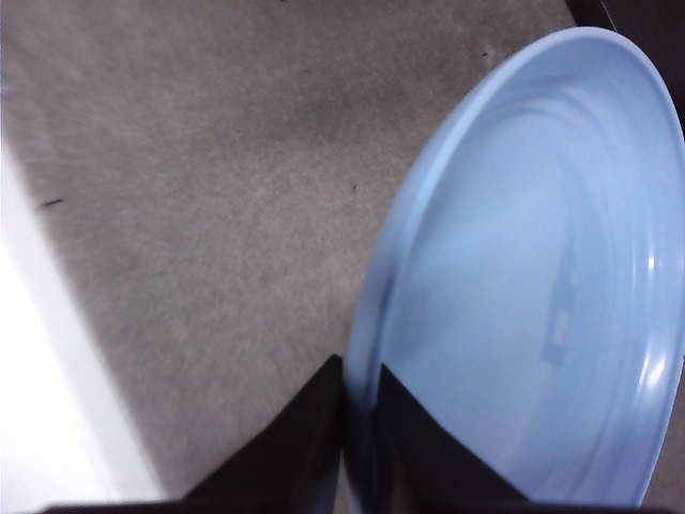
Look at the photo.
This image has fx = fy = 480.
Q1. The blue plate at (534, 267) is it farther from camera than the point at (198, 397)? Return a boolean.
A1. False

